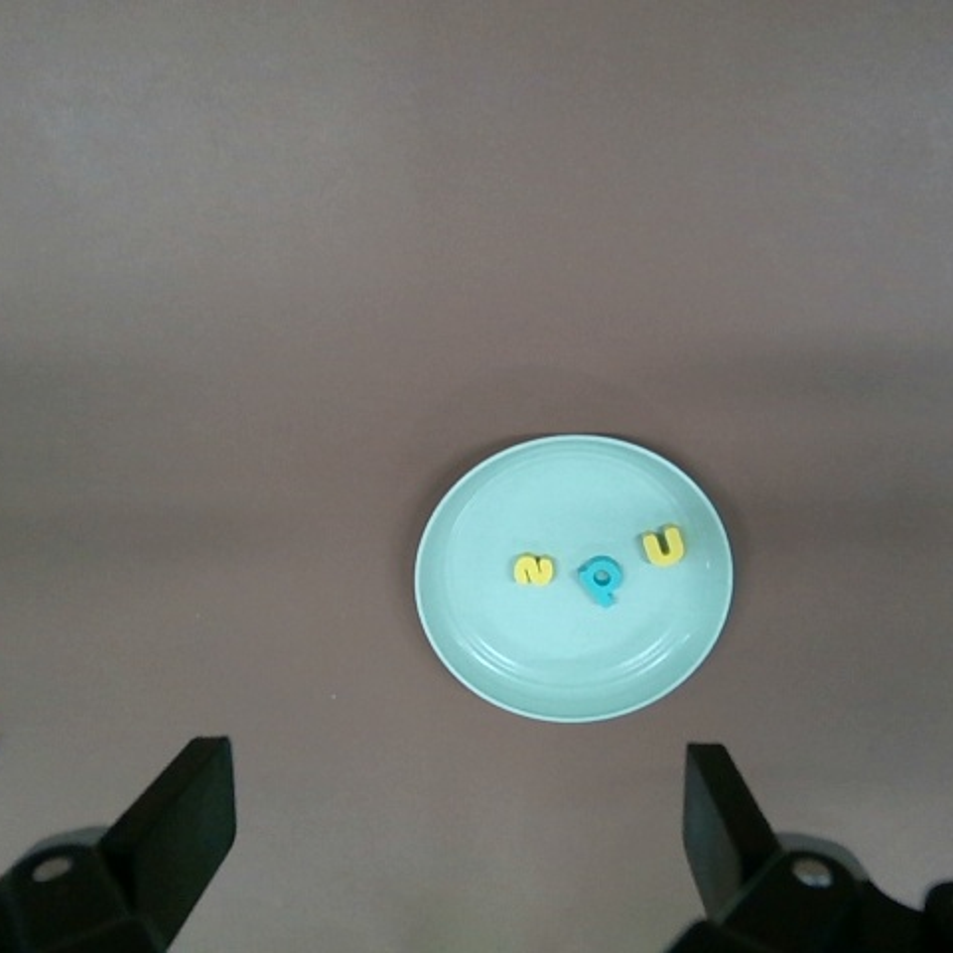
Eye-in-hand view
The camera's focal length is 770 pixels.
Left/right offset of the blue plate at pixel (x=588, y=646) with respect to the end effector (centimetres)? right 6.2
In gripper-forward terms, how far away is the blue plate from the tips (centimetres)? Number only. 34.4
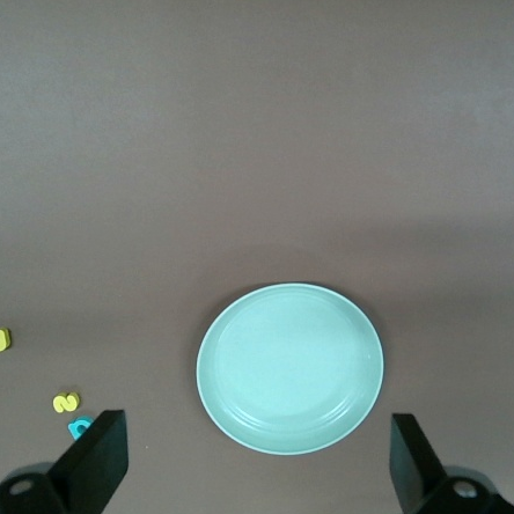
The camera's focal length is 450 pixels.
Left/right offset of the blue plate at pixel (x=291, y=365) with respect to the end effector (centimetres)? right 1.3
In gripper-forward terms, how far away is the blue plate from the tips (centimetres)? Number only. 32.1
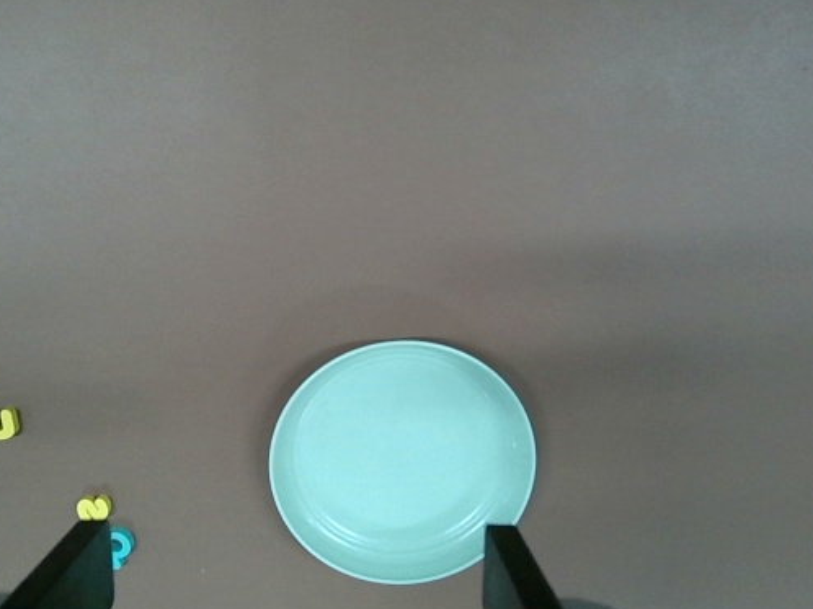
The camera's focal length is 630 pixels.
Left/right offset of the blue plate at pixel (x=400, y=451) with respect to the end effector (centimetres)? right 5.7
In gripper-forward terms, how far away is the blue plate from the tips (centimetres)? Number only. 31.6
